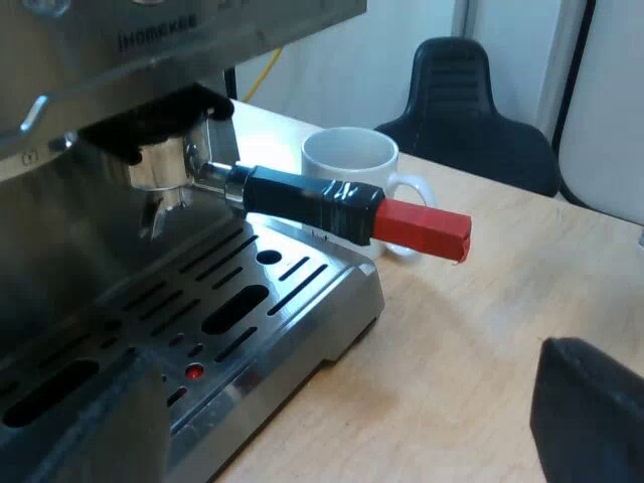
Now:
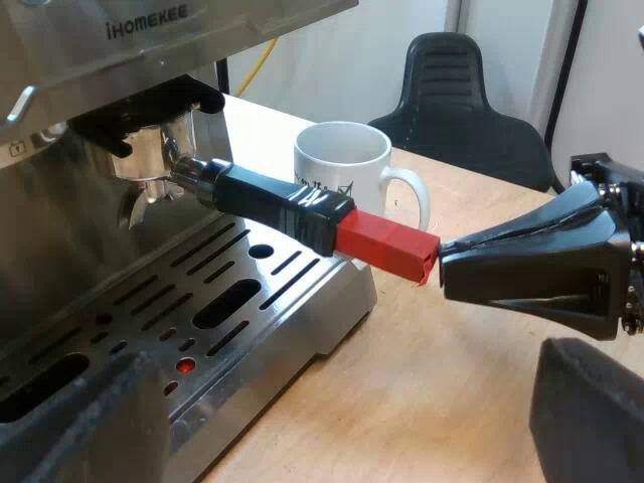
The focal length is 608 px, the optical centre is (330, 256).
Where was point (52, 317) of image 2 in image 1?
[63, 323]
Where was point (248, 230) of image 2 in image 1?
[256, 236]
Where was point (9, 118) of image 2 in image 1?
[22, 127]
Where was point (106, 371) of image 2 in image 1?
on the gripper
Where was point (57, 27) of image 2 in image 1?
[70, 38]
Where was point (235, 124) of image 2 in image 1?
[244, 130]
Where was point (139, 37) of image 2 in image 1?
[150, 47]
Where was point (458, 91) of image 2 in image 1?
[465, 96]
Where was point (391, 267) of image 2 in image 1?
moved
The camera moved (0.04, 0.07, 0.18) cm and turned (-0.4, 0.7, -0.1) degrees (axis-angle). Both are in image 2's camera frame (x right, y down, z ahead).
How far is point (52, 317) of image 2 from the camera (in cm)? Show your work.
Same point in image 1: (63, 323)
Lens distortion: small
Corrected for the turn = (63, 323) rotated by (0.4, -0.7, 0.1) degrees = (54, 319)
Disparity in x = 54 - 52 = 2 px, too small to triangulate
Depth by eye ~ 37.3 cm
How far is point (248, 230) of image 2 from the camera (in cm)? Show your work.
Same point in image 1: (256, 236)
Lens distortion: small
Corrected for the turn = (256, 236) rotated by (0.4, -0.7, 0.1) degrees = (248, 232)
Disparity in y = 232 - 230 = 2 px, too small to triangulate
Depth by eye ~ 46.1 cm
